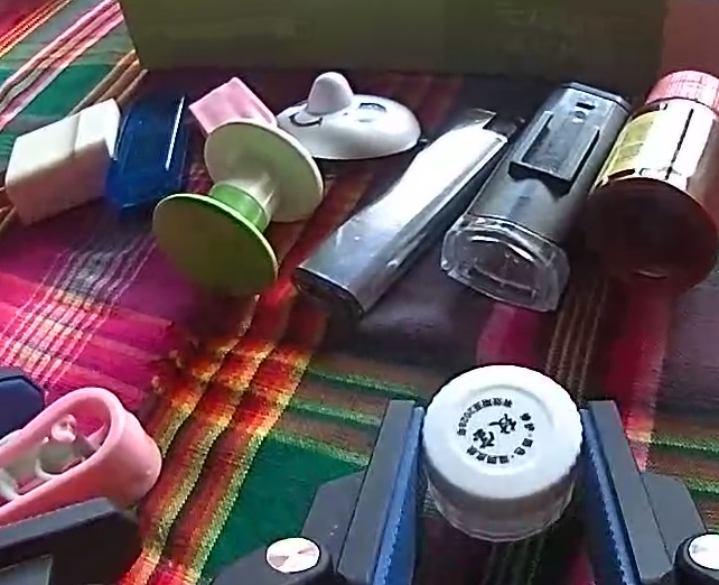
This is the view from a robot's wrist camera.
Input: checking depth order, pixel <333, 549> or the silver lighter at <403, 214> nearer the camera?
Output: pixel <333, 549>
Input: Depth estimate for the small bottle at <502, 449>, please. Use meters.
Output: 0.107 m
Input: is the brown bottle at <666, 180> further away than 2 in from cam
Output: yep
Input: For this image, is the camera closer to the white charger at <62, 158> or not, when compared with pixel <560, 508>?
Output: nope
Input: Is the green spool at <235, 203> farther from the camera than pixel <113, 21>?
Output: nope
